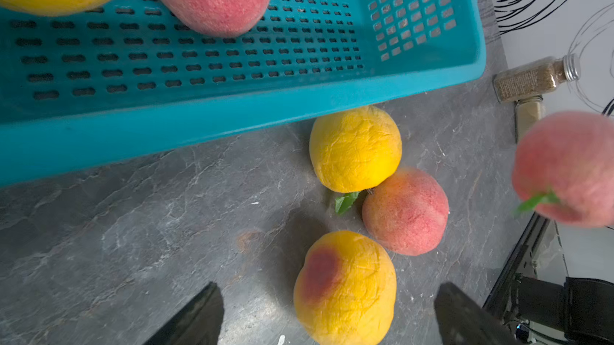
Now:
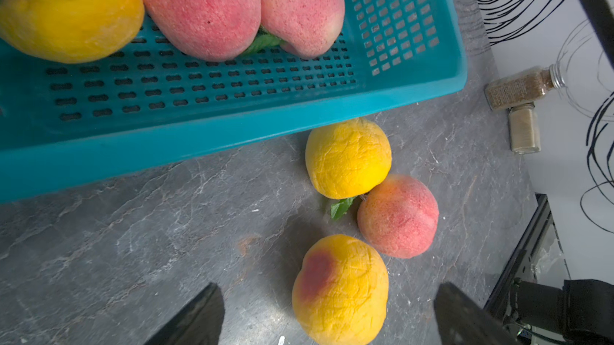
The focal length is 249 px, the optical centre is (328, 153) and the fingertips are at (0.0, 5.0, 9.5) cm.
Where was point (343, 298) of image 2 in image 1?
[349, 300]
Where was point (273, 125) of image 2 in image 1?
[277, 110]
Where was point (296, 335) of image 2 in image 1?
[297, 334]
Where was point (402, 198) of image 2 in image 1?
[411, 192]
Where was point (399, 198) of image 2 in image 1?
[408, 192]
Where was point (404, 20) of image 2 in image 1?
[418, 0]
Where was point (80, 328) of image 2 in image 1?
[61, 331]
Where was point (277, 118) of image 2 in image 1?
[282, 102]
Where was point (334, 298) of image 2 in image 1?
[340, 300]
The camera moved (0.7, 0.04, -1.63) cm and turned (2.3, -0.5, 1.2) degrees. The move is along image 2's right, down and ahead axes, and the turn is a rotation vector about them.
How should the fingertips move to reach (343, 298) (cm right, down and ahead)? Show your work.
Match in image 1: (349, 300)
Lens distortion: small
With the camera's turn undone = (349, 300) rotated by (-2.3, 0.5, -1.2) degrees = (355, 313)
Parallax in y = 313 - 298 = 15 px
Pixels from centre = 313 - 153 = 160 px
Depth = (focal length * move down - pixels from centre * move ahead) / parallax = (249 * 0.04 - 160 * (-1.63)) / 15 = (9.96 - (-260.8)) / 15 = 270.76 / 15 = 18.1 cm
Right of the camera ~ 1.1 cm
Down from the camera ~ 9.9 cm
From the fingertips = (right, down, depth) - fingertips = (1.1, 9.9, 18.1) - (0.0, 5.0, 9.5) = (1.1, 4.9, 8.6) cm
Would closing now pinch that exact spot? no
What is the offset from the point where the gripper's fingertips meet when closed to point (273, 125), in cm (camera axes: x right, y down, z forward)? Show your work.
Match in image 1: (277, 110)
Lens distortion: small
With the camera's turn undone = (277, 110) rotated by (-2.3, 0.5, -1.2) degrees = (279, 121)
Parallax in x = 279 - 273 = 6 px, too small to triangulate
Estimated depth ~ 11.7 cm
Right of the camera = (x - centre x) * depth / focal length = (273 - 328) * 11.7 / 249 = -2.6 cm
Down from the camera = (y - centre y) * depth / focal length = (125 - 153) * 11.7 / 249 = -1.3 cm
From the fingertips = (right, down, depth) - fingertips = (-2.6, -1.3, 11.7) - (0.0, 5.0, 9.5) = (-2.6, -6.3, 2.2) cm
Would closing now pinch that exact spot? no
